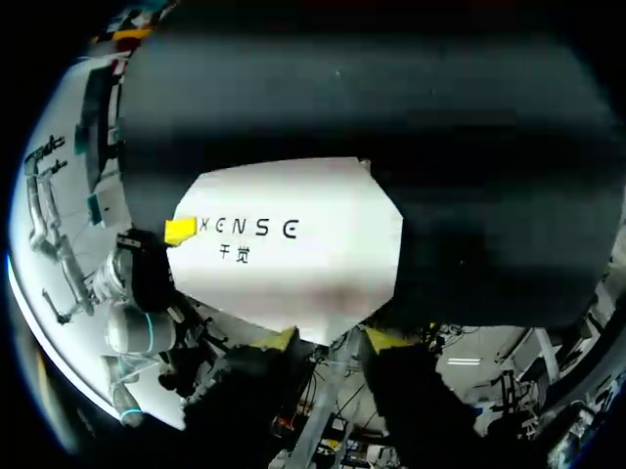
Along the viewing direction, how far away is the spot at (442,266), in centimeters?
Maybe 20.1 centimeters.

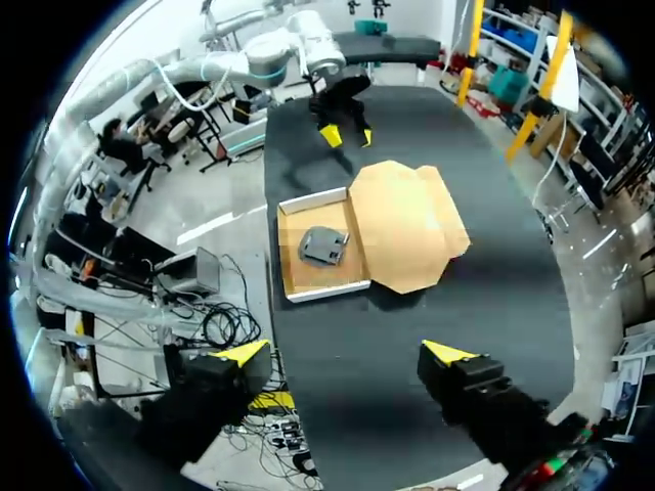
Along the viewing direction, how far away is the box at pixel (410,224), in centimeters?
Maybe 35.9 centimeters.

